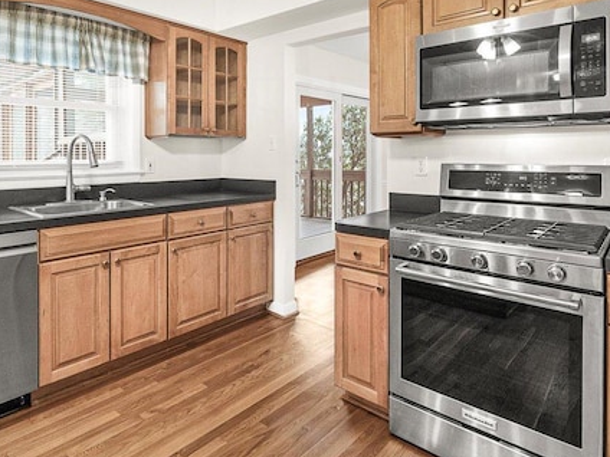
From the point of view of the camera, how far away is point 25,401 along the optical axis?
246 cm

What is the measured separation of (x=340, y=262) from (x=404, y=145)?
892mm

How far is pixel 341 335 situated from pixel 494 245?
0.96 metres

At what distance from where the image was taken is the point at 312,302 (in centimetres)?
424

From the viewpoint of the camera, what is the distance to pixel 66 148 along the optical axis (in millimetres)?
3115

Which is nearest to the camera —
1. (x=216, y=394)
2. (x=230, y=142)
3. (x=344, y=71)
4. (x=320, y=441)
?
(x=320, y=441)

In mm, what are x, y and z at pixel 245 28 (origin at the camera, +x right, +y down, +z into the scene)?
(-456, -1528, 3484)

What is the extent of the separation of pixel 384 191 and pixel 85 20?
155 inches

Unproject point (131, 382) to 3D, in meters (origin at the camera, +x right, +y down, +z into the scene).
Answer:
(-0.99, 0.88, 2.73)

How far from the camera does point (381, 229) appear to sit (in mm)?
2240

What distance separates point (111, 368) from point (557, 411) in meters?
2.35

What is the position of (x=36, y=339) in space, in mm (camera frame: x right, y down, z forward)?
(-1367, 563, 2401)

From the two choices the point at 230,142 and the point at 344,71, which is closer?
the point at 230,142

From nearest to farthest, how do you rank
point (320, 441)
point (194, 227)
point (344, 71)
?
point (320, 441), point (194, 227), point (344, 71)

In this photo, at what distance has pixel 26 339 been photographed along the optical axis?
2.36 metres

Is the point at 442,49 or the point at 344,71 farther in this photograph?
the point at 344,71

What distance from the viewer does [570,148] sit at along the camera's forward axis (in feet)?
7.42

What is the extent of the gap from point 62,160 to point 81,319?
3.94 ft

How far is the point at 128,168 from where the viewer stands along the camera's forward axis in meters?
3.49

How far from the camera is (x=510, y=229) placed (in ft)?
6.68

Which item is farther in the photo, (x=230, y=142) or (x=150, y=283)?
(x=230, y=142)

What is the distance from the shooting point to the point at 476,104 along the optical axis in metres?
2.21

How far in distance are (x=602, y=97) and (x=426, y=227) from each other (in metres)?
0.87
